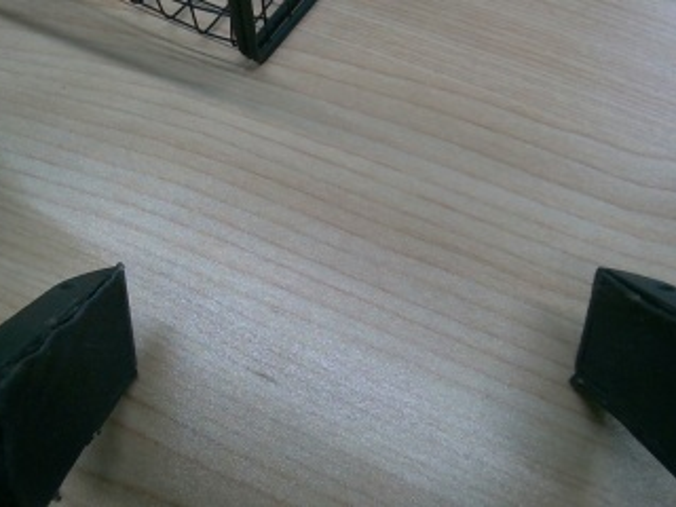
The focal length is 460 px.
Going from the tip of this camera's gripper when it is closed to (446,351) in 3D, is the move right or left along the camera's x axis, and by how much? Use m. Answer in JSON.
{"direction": "right", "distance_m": 0.020}

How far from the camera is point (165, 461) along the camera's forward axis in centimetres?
8.8

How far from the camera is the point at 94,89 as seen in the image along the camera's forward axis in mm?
129

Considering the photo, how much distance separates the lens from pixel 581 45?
0.144m

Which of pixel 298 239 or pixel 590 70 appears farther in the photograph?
pixel 590 70

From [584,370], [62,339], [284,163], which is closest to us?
[62,339]

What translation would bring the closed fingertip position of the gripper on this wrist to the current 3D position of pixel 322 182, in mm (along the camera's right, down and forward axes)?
(-7, -24, 5)

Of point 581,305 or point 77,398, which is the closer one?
point 77,398

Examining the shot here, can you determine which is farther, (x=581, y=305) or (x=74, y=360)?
(x=581, y=305)

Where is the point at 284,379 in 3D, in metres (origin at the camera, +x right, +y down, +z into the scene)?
(-0.011, 0.026, 0.096)

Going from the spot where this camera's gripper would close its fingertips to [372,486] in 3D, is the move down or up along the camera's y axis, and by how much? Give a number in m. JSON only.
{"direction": "down", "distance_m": 0.038}

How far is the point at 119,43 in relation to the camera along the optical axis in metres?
0.138

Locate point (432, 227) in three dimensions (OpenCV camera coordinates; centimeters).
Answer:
(2.3, -0.6, 11.3)

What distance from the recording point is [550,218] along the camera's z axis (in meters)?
0.115

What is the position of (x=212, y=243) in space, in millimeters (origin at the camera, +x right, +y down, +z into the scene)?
(-30, -2, 109)

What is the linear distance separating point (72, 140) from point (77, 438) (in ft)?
0.285

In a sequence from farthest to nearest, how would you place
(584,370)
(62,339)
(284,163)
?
(284,163), (584,370), (62,339)

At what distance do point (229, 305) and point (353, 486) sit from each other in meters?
0.045

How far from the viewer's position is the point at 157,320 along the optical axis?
3.94 inches

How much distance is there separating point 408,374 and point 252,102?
0.277 ft

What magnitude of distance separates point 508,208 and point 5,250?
0.403 ft

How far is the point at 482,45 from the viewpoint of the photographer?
0.142m

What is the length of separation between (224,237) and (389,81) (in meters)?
0.067

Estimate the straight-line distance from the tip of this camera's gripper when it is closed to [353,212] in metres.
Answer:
0.017

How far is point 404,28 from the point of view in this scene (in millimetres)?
145

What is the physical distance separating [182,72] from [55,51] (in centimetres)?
4.2

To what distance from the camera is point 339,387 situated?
95mm
